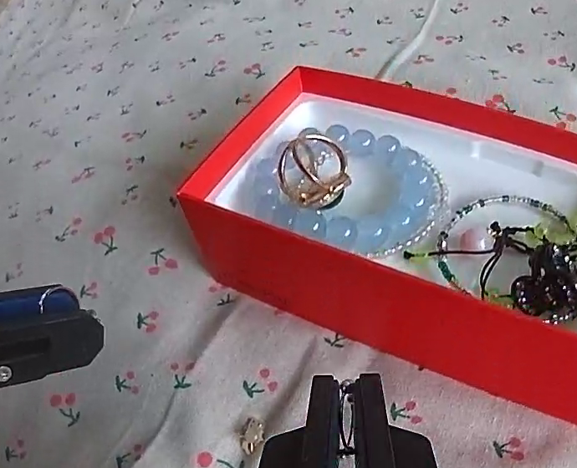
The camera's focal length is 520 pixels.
(1) Checking: how far is pixel (247, 290) from my camera right now?
Solution: Pixel (247, 290) sits about 21.7 cm away.
(2) How far apart are pixel (41, 219) and pixel (140, 259) in real space, point to point?
Solution: roughly 8.2 cm
(3) i need the depth for pixel (457, 433)
Solution: That's 16.4 cm.
(4) If you measured straight from pixel (438, 165) to pixel (32, 23) with a ruler, what would you get?
Solution: About 56.8 cm.
(5) How much distance separates the camera from pixel (41, 219)?
Solution: Close to 26.9 cm.
(6) What is the distance between the camera and pixel (438, 165)?
Solution: About 20.5 cm from the camera.
(7) What depth does the camera see pixel (140, 259) at?
Solution: Looks like 23.5 cm.
